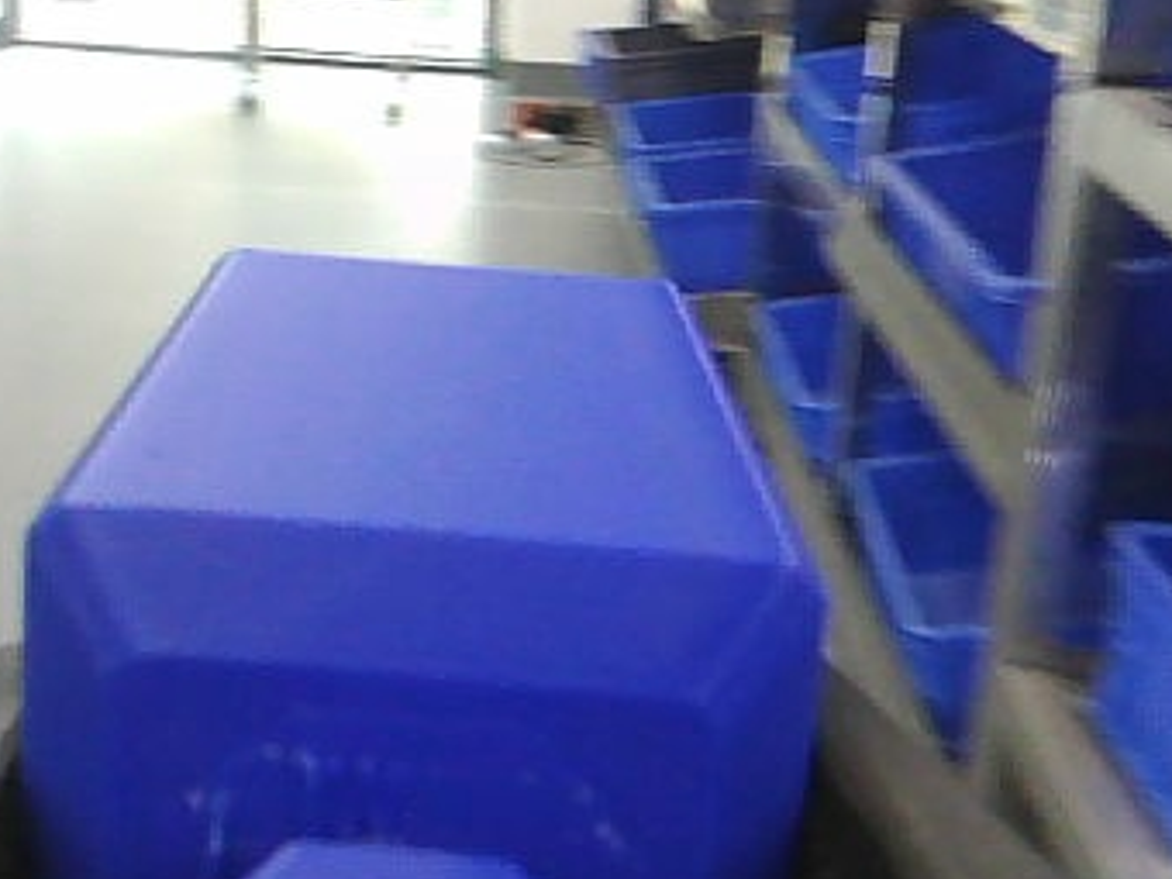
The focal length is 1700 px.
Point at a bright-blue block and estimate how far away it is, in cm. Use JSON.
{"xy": [422, 473], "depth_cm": 10.8}
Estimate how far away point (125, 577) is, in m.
0.097
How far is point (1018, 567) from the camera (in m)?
1.443
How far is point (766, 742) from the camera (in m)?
0.097
